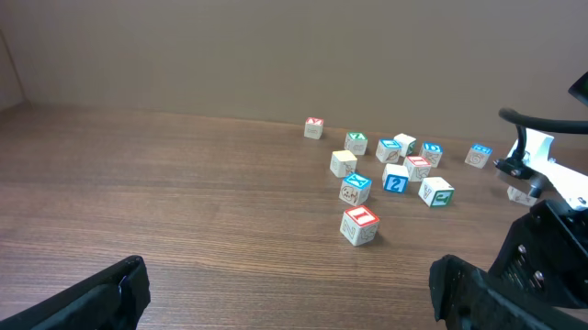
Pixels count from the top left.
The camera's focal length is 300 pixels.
quick check: the pale cube at (360, 223) left or right of the tool tip -> Right
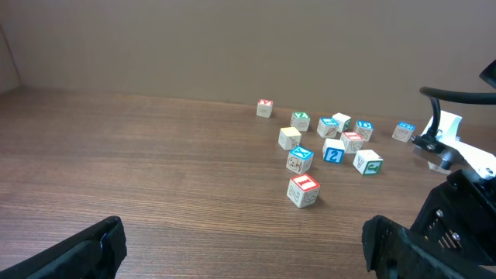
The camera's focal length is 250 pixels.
quick check: the pale cube at (304, 187) left or right of the tool tip -> Right
